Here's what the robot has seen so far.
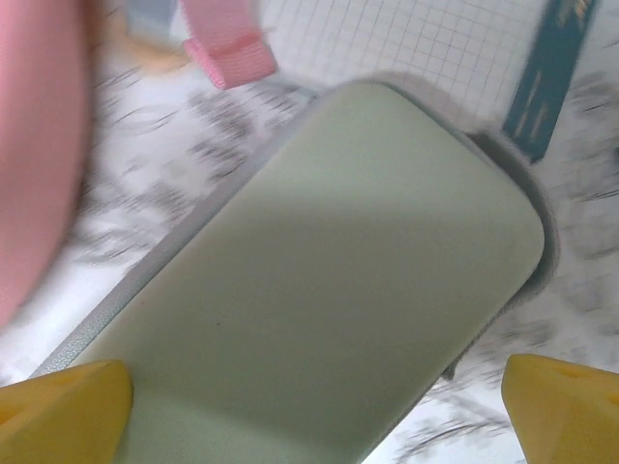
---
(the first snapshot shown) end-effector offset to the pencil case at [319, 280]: Right by 0.0 in; up by 0.7 in; forward by 0.6 in
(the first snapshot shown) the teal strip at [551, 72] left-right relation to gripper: Right
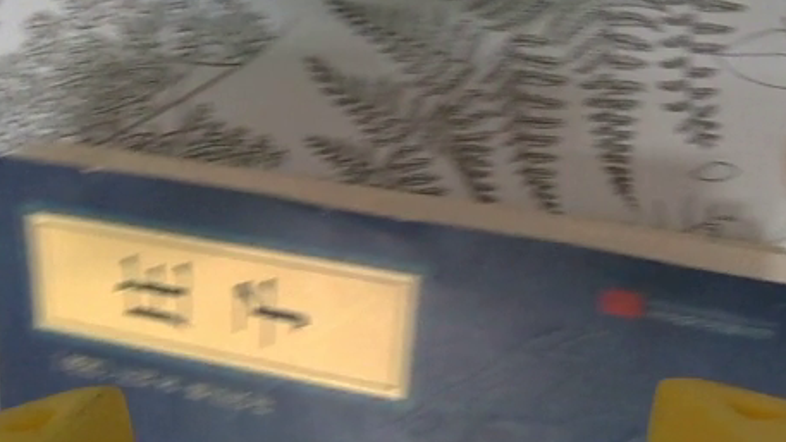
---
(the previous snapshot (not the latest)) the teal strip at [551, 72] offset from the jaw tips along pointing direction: 3.0 in
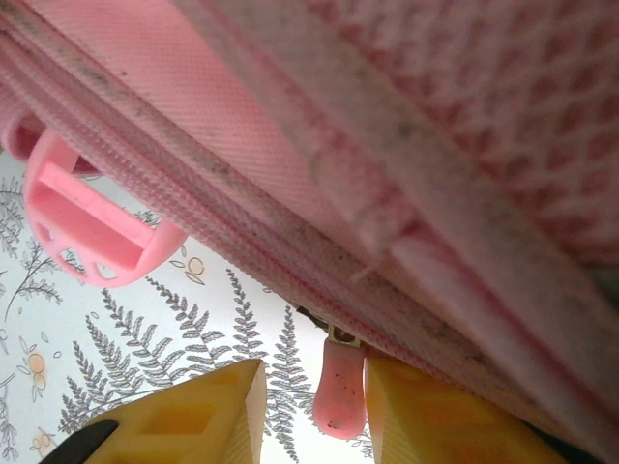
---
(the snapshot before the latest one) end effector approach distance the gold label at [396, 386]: 1.6 in
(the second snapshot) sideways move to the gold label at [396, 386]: Right by 0.1 in
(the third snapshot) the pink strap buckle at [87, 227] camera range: 3.3 in
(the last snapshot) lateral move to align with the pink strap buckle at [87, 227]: Left by 2.0 in
